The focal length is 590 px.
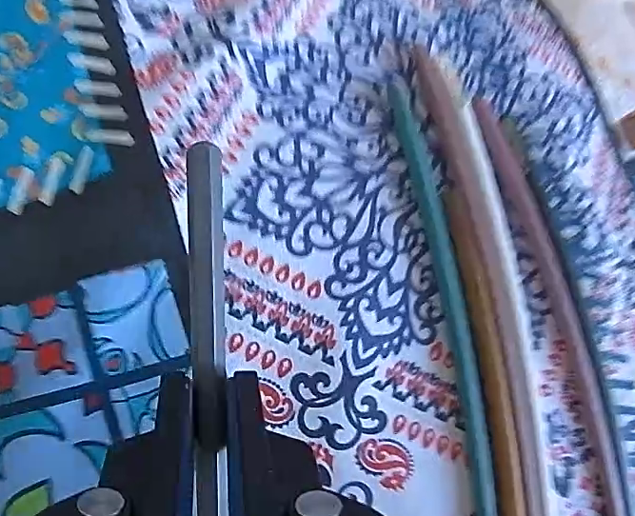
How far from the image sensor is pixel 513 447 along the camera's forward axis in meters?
0.164

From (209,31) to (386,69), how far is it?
62 millimetres

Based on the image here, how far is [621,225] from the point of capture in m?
0.199

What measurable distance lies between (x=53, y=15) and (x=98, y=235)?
0.085m

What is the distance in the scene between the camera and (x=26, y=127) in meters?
0.163

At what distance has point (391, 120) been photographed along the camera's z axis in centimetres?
19.0

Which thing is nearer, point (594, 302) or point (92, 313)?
point (92, 313)

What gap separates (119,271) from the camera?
157mm

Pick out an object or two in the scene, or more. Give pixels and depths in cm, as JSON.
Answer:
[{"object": "grey chopstick", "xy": [205, 279], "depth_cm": 12.2}]

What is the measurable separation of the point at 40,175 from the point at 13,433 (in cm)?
7.7

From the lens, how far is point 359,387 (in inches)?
6.39

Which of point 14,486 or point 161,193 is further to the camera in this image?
point 161,193

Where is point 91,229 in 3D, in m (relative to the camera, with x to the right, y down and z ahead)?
(-0.064, -0.008, 0.159)

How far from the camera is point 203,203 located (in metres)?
0.123

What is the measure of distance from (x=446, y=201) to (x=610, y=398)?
3.52 inches

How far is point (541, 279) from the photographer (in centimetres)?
18.5

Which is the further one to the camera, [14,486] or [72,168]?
[72,168]

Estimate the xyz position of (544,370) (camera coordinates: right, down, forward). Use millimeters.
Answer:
(74, 36, 177)
